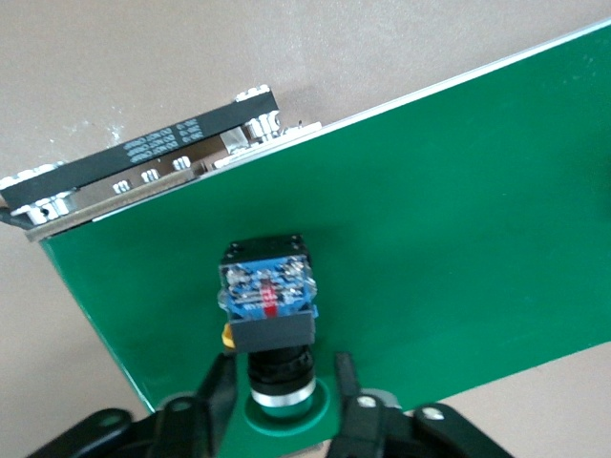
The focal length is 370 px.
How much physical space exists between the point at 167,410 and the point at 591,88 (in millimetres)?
199

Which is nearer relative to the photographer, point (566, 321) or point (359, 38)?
point (566, 321)

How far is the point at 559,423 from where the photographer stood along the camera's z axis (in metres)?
0.294

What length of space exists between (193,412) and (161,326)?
7.2 cm

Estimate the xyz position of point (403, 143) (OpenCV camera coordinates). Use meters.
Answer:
(0.039, -0.037, 0.153)

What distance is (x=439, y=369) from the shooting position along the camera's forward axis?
0.183 metres

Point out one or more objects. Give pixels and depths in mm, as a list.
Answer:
- button [267,291]: 140 mm
- belt [156,143]: 165 mm

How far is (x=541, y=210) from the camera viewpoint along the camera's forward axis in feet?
0.535

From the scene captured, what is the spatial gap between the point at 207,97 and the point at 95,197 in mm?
85

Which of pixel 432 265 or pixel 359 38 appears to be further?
pixel 359 38

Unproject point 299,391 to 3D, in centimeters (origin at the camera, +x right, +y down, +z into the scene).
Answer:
(-0.4, 6.5, 15.1)

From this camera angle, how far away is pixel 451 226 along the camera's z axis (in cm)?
16.4

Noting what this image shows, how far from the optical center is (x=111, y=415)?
107mm

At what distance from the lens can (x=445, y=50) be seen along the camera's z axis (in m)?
0.209

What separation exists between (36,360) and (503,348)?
0.291m

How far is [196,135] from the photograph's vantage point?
16.9 centimetres

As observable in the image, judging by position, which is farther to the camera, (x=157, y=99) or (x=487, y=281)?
(x=157, y=99)

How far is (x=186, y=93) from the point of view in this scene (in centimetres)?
20.7
